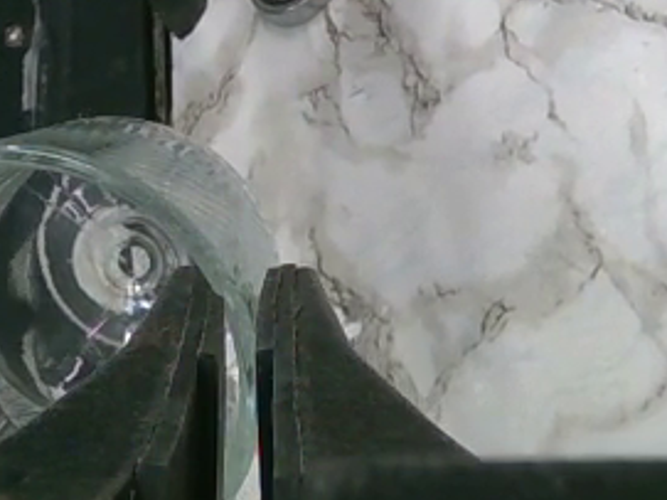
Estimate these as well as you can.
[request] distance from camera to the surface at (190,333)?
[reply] 11.4 cm
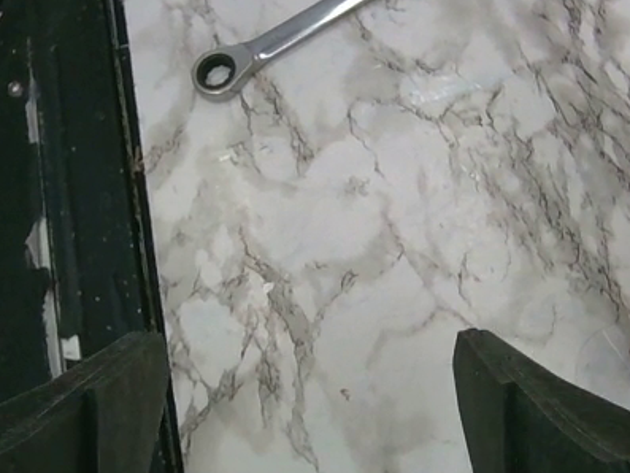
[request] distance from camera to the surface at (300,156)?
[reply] 41.8 cm
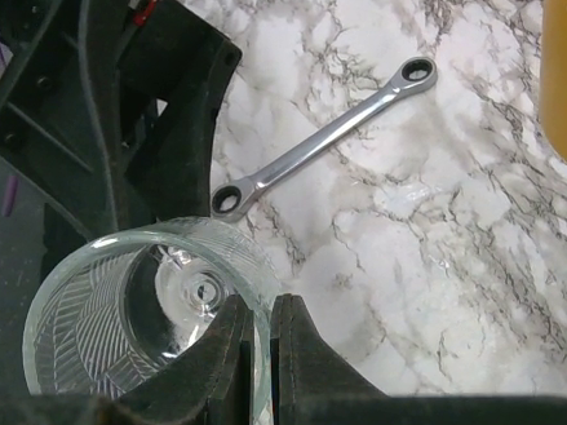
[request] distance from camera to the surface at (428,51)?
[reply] 46.4 cm
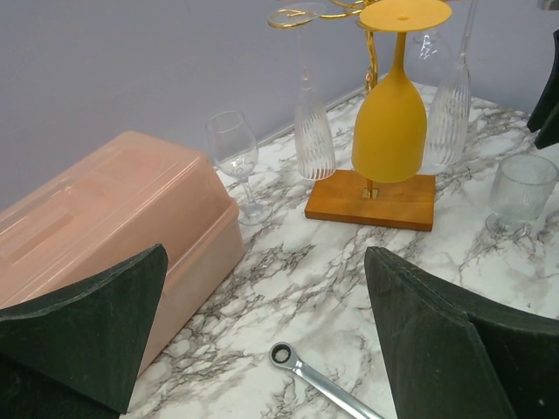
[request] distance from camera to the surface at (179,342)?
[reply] 49.2 cm
